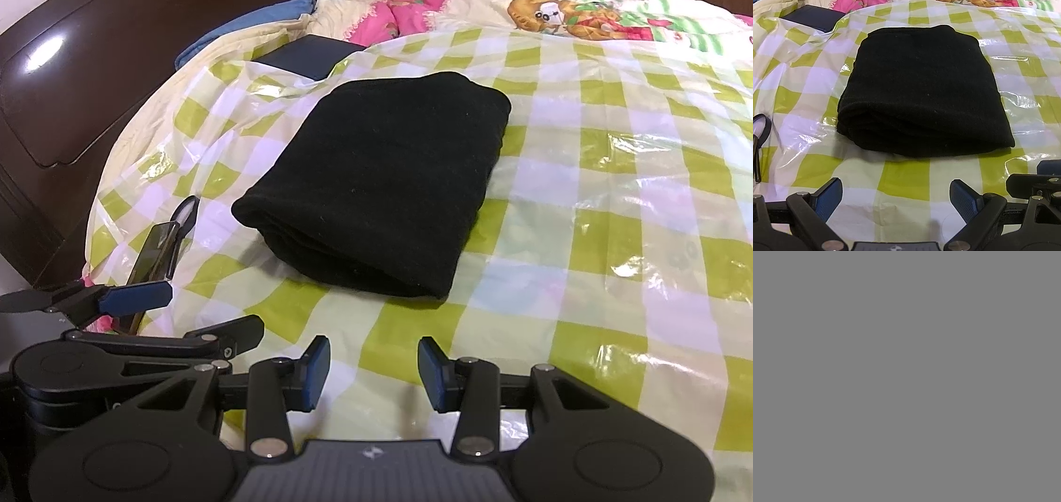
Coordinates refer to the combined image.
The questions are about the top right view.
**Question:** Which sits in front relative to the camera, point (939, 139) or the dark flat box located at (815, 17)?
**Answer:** point (939, 139)

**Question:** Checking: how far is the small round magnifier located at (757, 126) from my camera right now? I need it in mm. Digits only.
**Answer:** 309

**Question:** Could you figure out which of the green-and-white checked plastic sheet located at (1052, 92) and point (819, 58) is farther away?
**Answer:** point (819, 58)

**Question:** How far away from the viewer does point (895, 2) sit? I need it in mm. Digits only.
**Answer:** 640

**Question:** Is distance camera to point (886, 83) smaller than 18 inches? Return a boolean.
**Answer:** True

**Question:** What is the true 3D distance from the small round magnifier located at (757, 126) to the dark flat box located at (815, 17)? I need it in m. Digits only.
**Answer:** 0.433

